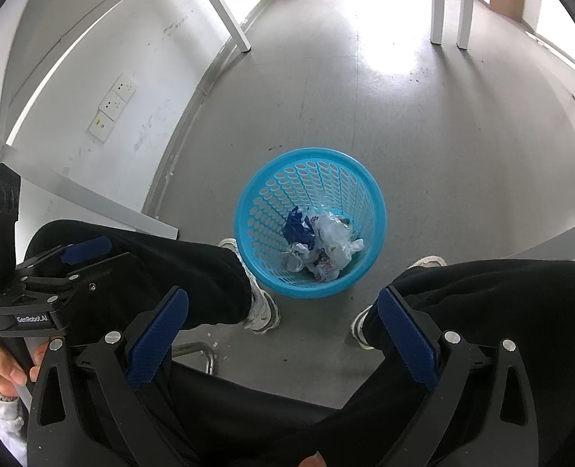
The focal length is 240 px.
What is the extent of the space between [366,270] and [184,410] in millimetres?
312

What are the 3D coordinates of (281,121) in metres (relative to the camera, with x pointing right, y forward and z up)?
(-0.019, 0.785, 0.404)

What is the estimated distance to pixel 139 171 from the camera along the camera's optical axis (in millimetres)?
740

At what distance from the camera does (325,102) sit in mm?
755

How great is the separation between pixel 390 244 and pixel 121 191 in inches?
34.39

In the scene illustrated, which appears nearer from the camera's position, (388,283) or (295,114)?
(388,283)

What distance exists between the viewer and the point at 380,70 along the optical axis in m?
0.728

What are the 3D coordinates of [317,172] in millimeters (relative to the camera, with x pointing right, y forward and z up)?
(62, 478, 127)

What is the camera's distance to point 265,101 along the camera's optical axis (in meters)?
0.840

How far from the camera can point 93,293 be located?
9.8cm

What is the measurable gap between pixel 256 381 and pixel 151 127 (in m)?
0.950

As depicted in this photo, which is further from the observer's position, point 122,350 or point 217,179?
point 217,179

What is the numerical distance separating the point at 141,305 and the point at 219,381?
134 millimetres

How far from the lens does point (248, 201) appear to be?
0.449 meters

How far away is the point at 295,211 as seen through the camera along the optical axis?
577 millimetres

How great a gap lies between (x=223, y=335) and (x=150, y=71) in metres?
0.986

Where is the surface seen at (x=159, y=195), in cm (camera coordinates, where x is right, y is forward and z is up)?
(-51.4, 84.0, 15.0)

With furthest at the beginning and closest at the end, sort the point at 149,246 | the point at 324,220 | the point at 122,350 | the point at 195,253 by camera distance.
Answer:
the point at 324,220 → the point at 195,253 → the point at 149,246 → the point at 122,350

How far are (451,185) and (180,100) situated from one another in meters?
1.085

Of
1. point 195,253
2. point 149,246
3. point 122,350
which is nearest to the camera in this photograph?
point 122,350

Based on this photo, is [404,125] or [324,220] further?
[404,125]

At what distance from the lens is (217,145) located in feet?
2.764

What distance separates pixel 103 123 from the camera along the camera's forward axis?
1.746 feet
